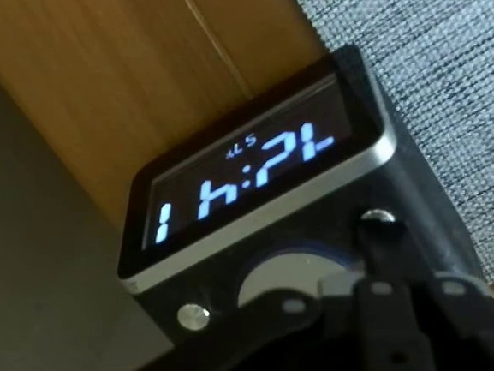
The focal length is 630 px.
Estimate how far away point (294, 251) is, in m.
0.188
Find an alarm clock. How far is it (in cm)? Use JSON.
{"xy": [252, 198], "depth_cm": 19.3}
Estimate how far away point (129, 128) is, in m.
0.245
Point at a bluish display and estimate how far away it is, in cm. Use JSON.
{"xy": [298, 129], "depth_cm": 20.4}
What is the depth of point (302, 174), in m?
0.186
